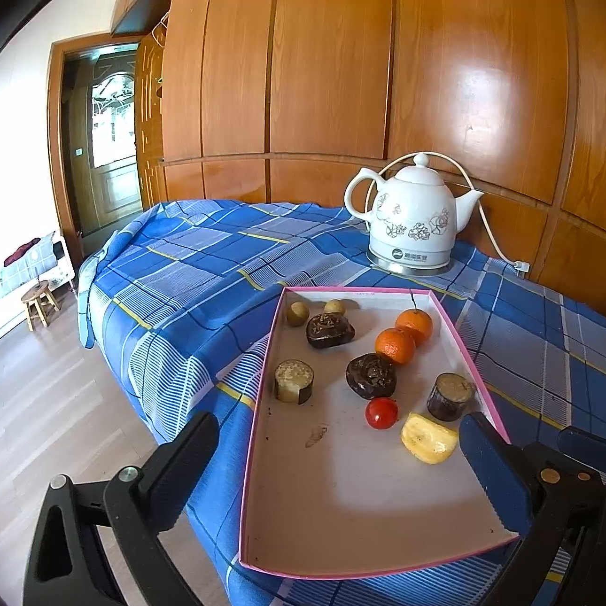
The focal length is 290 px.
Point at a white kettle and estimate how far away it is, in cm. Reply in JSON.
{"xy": [411, 221], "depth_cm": 40.8}
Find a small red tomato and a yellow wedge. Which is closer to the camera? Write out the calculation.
Small red tomato: at (381, 413), depth ≈ 21.2 cm
Yellow wedge: at (428, 439), depth ≈ 18.7 cm
Depths: 18.7 < 21.2
Answer: yellow wedge
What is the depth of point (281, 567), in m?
0.132
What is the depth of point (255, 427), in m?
0.192
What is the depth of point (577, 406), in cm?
24.3
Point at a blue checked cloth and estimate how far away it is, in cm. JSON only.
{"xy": [191, 262], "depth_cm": 48.1}
